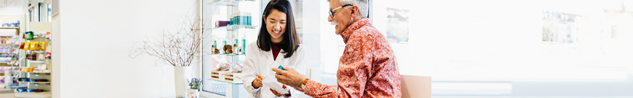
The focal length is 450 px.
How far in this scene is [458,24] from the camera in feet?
11.2

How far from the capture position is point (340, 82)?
1993 millimetres

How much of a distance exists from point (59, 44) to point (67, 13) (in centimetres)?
36

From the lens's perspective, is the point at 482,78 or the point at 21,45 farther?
the point at 21,45

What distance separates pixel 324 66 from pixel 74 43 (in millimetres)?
2919

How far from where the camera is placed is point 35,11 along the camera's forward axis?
6812 millimetres

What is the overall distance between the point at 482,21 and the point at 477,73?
405 mm

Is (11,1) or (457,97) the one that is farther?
(11,1)

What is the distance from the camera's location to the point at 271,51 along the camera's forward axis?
9.94 ft

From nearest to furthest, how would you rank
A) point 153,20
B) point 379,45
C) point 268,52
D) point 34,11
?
point 379,45, point 268,52, point 153,20, point 34,11

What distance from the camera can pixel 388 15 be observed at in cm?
344

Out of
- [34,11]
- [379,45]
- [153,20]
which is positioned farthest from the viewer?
[34,11]

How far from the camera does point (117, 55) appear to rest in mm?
5086

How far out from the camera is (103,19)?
16.2 ft

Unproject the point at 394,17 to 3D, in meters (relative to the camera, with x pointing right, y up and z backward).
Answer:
(0.60, 0.24, -3.46)

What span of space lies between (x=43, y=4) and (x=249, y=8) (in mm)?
4521

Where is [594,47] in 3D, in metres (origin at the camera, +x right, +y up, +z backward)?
(1.94, 0.01, -3.15)

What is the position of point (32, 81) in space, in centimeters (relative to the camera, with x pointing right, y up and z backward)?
(-411, -46, -653)

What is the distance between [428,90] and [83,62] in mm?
4159

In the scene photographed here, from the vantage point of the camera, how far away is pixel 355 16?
7.00 feet

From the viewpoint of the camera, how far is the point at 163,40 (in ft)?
17.4

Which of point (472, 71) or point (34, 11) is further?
point (34, 11)

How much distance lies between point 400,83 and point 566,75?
1794mm
